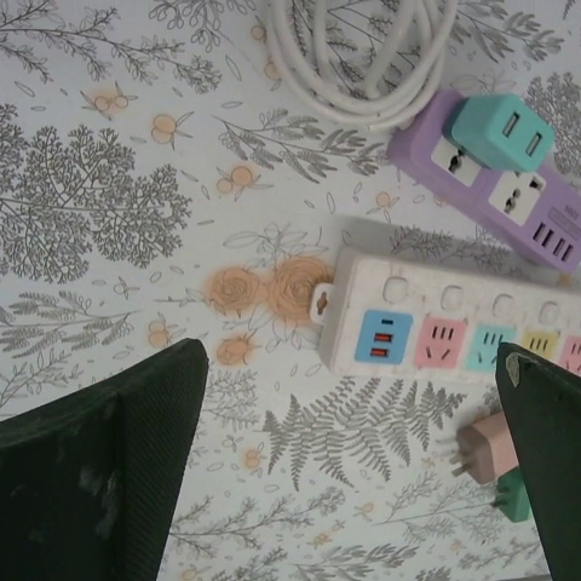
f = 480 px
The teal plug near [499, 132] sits 151 millimetres from the gripper's fingertips.
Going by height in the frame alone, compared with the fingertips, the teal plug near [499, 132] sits higher.
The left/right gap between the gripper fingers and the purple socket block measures 144 millimetres to the right.
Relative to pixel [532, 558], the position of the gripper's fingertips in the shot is higher.
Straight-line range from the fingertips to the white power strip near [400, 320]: 152 millimetres.
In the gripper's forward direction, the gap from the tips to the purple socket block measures 167 millimetres.
